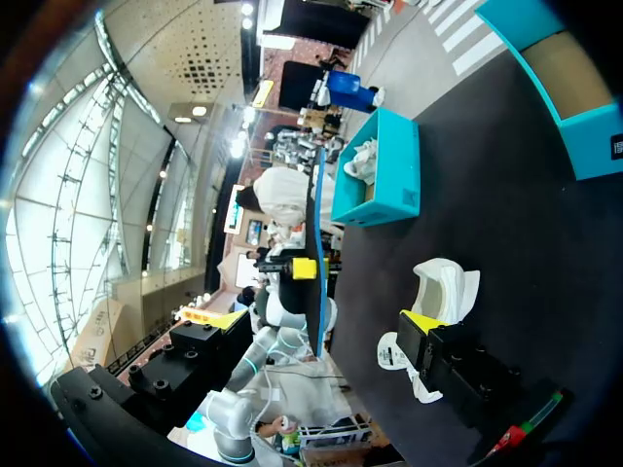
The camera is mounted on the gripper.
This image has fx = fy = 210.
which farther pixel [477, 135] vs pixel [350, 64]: Pixel [350, 64]
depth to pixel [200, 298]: 598 cm
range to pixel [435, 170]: 44 cm
